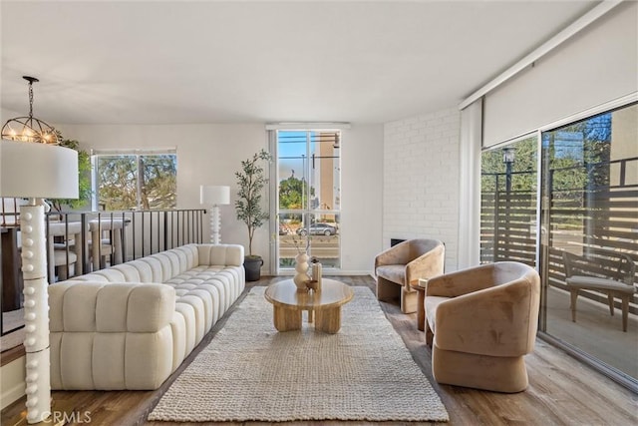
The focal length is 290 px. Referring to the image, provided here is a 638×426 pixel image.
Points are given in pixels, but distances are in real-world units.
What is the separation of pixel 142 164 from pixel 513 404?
226 inches

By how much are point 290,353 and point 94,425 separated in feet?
4.06

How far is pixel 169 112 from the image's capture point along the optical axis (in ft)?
14.1

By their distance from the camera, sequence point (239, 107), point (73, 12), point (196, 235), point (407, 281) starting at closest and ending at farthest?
point (73, 12) < point (407, 281) < point (239, 107) < point (196, 235)

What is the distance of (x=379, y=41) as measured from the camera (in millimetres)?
2441

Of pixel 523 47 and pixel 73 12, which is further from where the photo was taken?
pixel 523 47

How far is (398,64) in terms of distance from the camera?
2834 millimetres

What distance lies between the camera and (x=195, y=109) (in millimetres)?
4168

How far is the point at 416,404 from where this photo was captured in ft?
5.65

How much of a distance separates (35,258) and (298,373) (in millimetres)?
1686

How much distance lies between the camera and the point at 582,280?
2.37 m

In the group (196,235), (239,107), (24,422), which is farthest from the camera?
(196,235)

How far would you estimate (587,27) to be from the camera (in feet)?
7.16

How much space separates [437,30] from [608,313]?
253 centimetres

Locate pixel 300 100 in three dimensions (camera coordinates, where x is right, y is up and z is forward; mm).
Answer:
(-243, 1486, 3820)

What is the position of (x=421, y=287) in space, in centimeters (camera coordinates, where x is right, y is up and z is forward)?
(97, -71, 275)

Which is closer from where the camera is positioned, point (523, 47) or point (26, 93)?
point (523, 47)

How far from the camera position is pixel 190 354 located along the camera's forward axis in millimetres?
2338

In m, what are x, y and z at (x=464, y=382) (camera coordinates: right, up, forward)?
(0.95, -1.11, 1.90)

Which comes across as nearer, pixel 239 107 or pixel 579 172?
pixel 579 172

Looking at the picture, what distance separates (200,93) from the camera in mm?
3578

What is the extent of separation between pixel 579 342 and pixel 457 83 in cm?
277

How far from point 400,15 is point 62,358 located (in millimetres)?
3257
